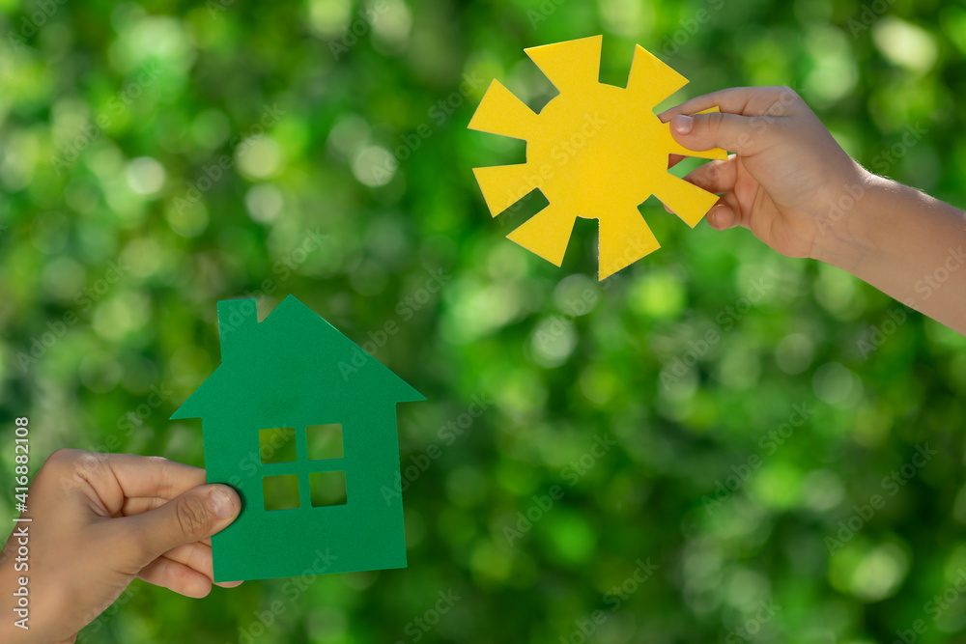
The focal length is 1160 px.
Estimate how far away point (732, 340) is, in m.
0.744
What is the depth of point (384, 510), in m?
0.584
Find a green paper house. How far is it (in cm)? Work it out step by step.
Position in the image: (300, 446)
Edges: (252, 299), (329, 572)
Apparent size = sqrt((329 - 252)**2 + (572 - 299)**2) = 284 px
True size ~ 14.2 cm
Depth = focal length * true size / apparent size = 1160 * 14.2 / 284 = 58.0 cm
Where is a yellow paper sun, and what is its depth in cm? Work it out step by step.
Position in the image: (589, 154)
Edges: (525, 51), (649, 252)
Apparent size = sqrt((649 - 525)**2 + (252 - 51)**2) = 236 px
True size ~ 12.5 cm
Depth = focal length * true size / apparent size = 1160 * 12.5 / 236 = 61.4 cm
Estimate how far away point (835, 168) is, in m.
0.612
